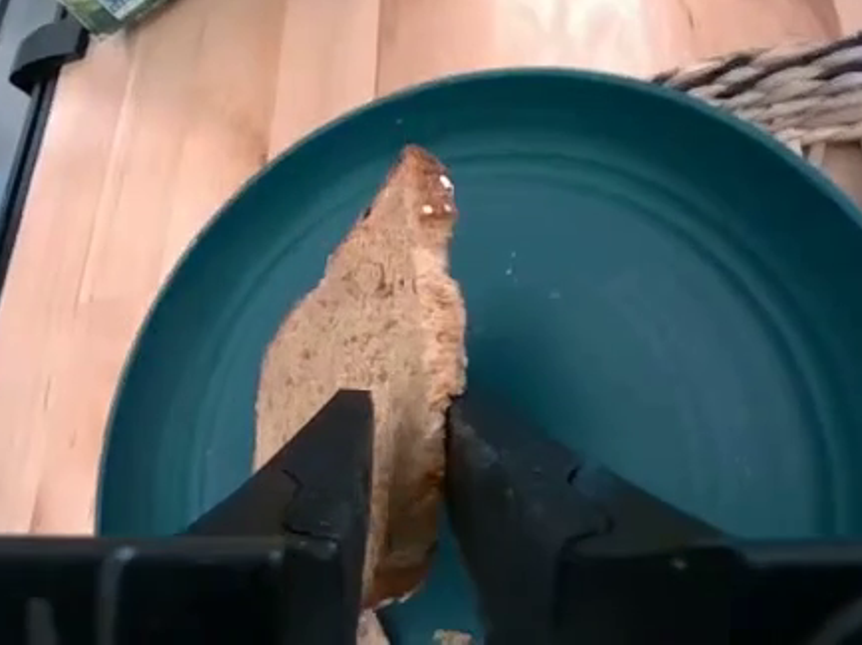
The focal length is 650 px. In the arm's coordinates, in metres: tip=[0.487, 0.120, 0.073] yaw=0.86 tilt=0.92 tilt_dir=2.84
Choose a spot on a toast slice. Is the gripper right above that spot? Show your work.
Toast slice: at (367, 327)
Spot straight below the gripper: (414, 401)
Gap right in the picture ≈ -0.007 m
Gap up in the picture ≈ 0.014 m
Picture right, in the arm's axes = (cos(yaw), sin(yaw)) = (cos(0.86), sin(0.86)) = (0.652, 0.758)
Picture up, in the arm's axes = (-sin(yaw), cos(yaw)) = (-0.758, 0.652)
Move = gap right · picture right + gap up · picture up = -0.007 · (0.652, 0.758) + 0.014 · (-0.758, 0.652) = (-0.015, 0.004) m
Target = tip + move = (0.487, 0.120) + (-0.015, 0.004) = (0.472, 0.124) m
Length of the move = √((-0.015)² + 0.004²) = 0.016 m
Lined up (within 0.02 m)? 0.016 < 0.02, so yes
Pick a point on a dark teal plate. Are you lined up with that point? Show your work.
Dark teal plate: at (675, 289)
Spot straight below the gripper: (414, 401)
Gap right in the picture ≈ 0.045 m
Gap up in the picture ≈ 0.037 m
Picture right, in the arm's axes = (cos(yaw), sin(yaw)) = (cos(0.86), sin(0.86)) = (0.652, 0.758)
Picture up, in the arm's axes = (-sin(yaw), cos(yaw)) = (-0.758, 0.652)
Move = gap right · picture right + gap up · picture up = 0.045 · (0.652, 0.758) + 0.037 · (-0.758, 0.652) = (0.001, 0.058) m
Target = tip + move = (0.487, 0.120) + (0.001, 0.058) = (0.488, 0.178) m
Length of the move = √(0.001² + 0.058²) = 0.058 m
Lined up (within 0.02 m)? 0.058 ≥ 0.02, so no
